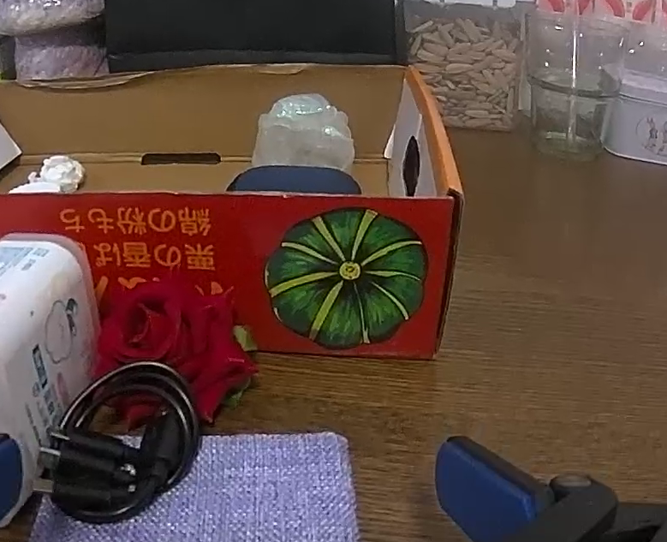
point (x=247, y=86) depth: 426mm
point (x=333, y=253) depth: 230mm
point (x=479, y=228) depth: 366mm
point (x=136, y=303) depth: 216mm
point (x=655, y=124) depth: 476mm
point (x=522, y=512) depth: 98mm
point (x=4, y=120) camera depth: 441mm
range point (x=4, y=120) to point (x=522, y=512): 474mm
